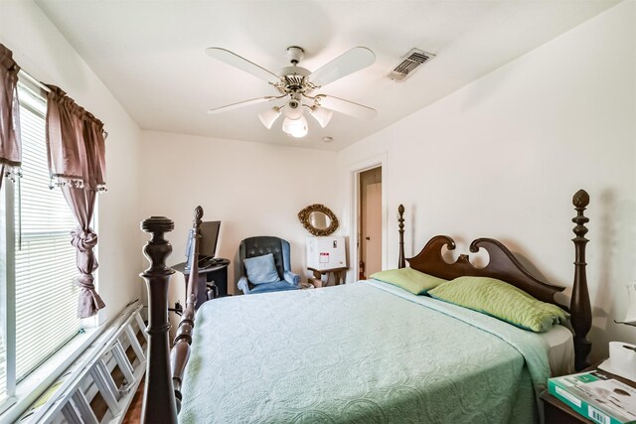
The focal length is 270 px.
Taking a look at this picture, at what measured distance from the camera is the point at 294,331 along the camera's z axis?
1445mm

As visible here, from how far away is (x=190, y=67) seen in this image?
1954 millimetres

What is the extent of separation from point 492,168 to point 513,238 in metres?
0.56

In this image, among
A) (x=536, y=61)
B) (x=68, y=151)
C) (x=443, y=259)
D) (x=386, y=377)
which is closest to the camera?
(x=386, y=377)

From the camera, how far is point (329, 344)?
1.30 meters

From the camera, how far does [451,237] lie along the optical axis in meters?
2.40

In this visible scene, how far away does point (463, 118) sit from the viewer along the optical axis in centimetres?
231

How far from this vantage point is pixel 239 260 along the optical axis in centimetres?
363

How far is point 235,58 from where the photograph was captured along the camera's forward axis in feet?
4.53

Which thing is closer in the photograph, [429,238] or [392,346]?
[392,346]

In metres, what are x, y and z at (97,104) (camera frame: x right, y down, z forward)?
(-1.74, -0.85, 2.10)

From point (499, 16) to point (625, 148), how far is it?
3.22 feet

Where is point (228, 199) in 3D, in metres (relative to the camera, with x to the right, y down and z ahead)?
(-1.27, -0.18, 3.74)

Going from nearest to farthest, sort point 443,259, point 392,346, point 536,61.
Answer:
point 392,346 < point 536,61 < point 443,259

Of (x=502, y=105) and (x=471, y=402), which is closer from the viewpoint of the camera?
(x=471, y=402)

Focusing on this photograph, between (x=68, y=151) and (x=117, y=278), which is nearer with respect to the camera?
(x=68, y=151)

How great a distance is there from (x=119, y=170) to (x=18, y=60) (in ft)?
4.70

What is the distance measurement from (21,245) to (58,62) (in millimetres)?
1088

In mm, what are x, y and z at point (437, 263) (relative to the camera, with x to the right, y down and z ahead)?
(1086, 469, 2406)

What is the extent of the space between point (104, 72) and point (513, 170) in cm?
316

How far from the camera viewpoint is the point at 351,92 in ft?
7.75

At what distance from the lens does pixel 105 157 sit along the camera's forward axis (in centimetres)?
221

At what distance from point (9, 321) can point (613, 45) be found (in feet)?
11.0
